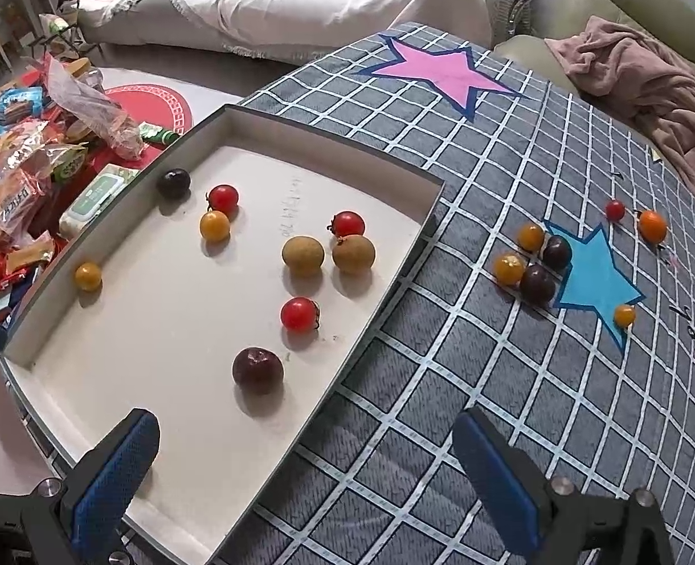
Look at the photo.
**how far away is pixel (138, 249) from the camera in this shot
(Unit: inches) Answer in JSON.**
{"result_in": 9.2}

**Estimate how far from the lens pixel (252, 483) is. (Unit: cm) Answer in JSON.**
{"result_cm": 16.5}

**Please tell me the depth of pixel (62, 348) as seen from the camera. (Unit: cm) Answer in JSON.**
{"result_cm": 18.9}

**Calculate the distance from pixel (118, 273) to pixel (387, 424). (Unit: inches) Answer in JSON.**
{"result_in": 8.5}

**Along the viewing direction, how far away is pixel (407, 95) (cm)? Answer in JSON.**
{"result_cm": 35.7}

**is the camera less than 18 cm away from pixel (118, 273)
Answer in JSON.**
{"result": false}

